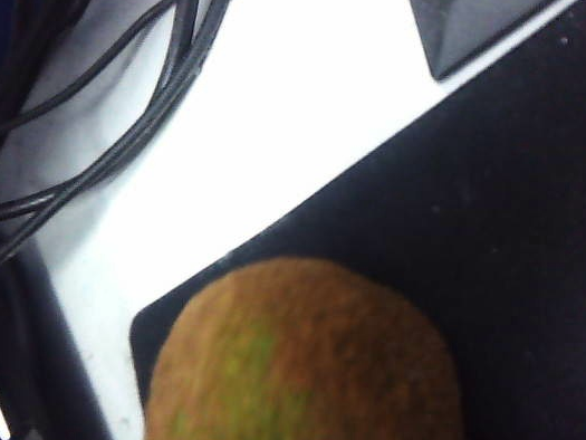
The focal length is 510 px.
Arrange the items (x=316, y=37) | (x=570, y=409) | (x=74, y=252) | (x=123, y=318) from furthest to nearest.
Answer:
1. (x=74, y=252)
2. (x=123, y=318)
3. (x=316, y=37)
4. (x=570, y=409)

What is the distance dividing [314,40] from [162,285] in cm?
8.2

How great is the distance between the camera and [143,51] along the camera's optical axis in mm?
165

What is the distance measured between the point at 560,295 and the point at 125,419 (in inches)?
5.34

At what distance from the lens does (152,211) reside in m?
0.158

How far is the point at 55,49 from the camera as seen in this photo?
20.6 centimetres

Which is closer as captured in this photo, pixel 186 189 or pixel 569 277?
pixel 569 277

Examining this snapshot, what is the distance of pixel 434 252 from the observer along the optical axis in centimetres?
9.5

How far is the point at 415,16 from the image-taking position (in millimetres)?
101

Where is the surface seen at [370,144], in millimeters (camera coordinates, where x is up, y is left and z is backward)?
(16, -16, -108)

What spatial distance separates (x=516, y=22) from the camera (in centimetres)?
9.0

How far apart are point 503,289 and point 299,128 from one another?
59 mm

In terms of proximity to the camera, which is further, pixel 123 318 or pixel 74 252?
pixel 74 252

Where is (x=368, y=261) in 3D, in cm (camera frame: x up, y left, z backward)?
(-0.9, -1.6, -10.4)

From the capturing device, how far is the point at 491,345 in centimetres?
8.8

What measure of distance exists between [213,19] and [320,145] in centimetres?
5.3

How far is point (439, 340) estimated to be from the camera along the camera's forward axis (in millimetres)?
89

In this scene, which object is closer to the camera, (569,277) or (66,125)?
(569,277)

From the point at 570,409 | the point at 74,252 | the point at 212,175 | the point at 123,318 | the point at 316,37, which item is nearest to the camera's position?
the point at 570,409

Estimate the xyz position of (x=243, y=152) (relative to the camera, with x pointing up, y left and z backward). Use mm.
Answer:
(18, 13, -134)

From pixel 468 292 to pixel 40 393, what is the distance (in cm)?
16.5

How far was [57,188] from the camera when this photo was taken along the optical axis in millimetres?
178

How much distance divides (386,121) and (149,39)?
0.095 meters
